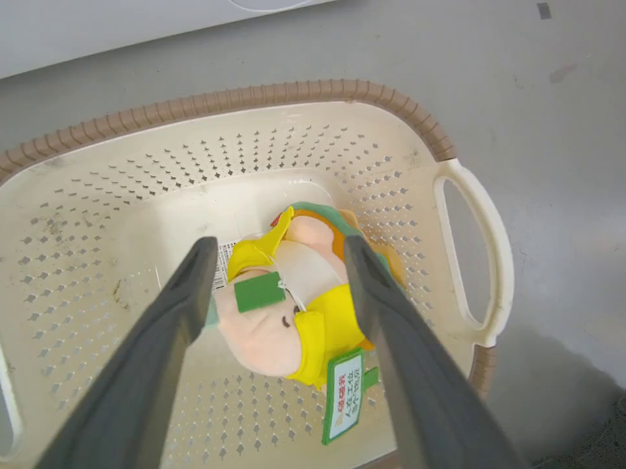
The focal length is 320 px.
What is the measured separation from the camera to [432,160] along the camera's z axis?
0.739ft

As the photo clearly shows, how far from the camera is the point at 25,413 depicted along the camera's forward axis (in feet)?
0.50

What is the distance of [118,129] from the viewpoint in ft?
0.54

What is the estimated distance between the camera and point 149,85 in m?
0.31

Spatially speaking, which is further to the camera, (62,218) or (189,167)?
(189,167)

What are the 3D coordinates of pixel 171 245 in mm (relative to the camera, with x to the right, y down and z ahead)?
(-138, 11, 301)

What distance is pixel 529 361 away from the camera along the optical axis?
1.262 feet

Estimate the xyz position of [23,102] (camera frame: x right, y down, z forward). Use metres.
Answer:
(-0.289, -0.132, 0.285)

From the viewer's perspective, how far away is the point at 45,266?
0.19m

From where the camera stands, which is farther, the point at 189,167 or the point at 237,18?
the point at 237,18

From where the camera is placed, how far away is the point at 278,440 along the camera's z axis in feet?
0.75

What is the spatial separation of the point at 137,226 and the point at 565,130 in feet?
1.59

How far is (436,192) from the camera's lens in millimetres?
236

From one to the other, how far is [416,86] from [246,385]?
357 mm

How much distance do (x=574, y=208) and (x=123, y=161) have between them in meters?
0.47

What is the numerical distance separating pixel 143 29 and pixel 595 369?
626 millimetres

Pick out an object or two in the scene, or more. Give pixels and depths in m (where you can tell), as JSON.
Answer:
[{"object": "plush toy", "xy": [277, 326]}, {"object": "cream basket", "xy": [198, 104], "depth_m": 0.170}]

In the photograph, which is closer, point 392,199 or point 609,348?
point 392,199
